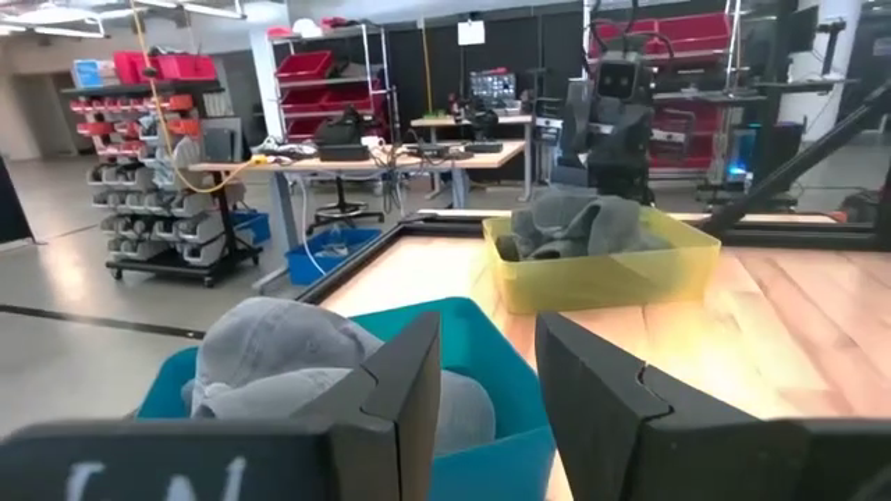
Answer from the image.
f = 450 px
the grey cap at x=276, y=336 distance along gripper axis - 17.7 centimeters
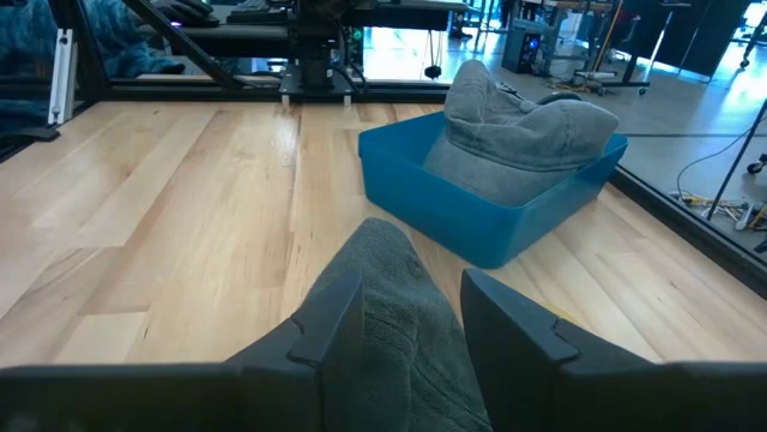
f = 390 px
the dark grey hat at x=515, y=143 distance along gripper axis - 27.4 centimeters
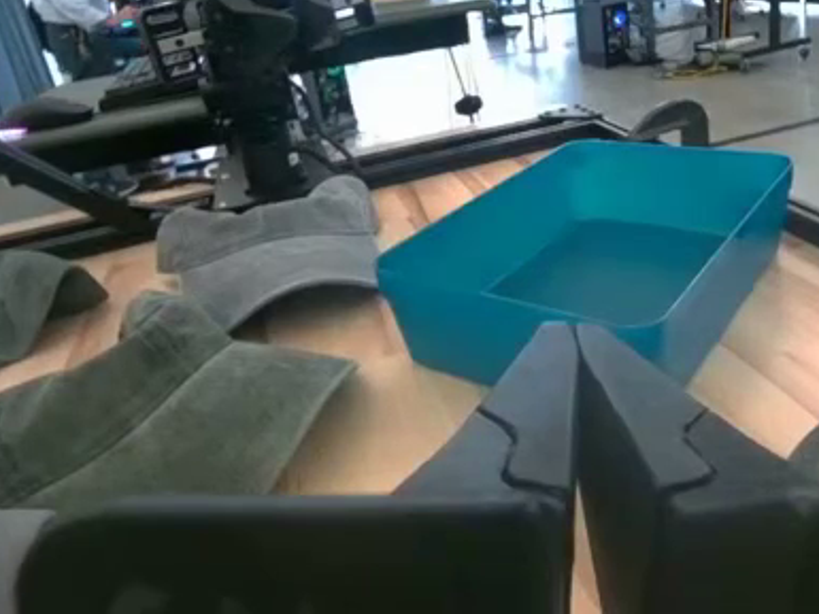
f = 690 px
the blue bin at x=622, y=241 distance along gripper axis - 41.9 centimeters
